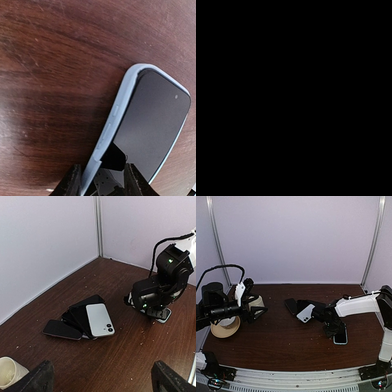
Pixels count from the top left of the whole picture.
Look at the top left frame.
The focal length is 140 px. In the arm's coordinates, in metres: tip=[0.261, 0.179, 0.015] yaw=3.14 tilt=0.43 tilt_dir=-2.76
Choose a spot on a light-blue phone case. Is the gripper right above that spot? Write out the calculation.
Light-blue phone case: pixel (128, 92)
Where the gripper would land: (103, 171)
Error right in the picture ~ 0.015 m
Error up in the picture ~ 0.058 m
Picture right, in the arm's axes = (cos(yaw), sin(yaw)) = (cos(3.14), sin(3.14)) = (-1.000, 0.002)
Picture up, in the arm's axes = (-sin(yaw), cos(yaw)) = (-0.002, -1.000)
Move = error right * picture right + error up * picture up = 0.015 * (-1.000, 0.002) + 0.058 * (-0.002, -1.000) = (-0.015, -0.058) m
Target = tip + move = (0.261, 0.179) + (-0.015, -0.058) = (0.246, 0.121) m
Length of the move = sqrt((-0.015)**2 + (-0.058)**2) = 0.060 m
Lined up (within 0.02 m)? 0.060 >= 0.02, so no
